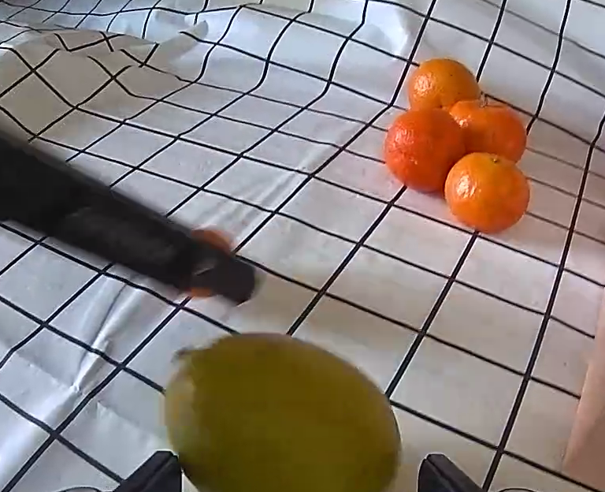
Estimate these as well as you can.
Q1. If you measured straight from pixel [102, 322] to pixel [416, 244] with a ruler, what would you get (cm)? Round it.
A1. About 15cm apart.

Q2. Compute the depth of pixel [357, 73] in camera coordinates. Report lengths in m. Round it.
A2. Roughly 0.41m.

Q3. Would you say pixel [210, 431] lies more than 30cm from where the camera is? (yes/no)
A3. no

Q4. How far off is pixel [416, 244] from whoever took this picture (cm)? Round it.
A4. 29cm, roughly.

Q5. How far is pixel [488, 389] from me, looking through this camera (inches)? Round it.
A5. Approximately 9in.

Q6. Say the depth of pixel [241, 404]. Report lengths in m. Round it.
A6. 0.12m, roughly.

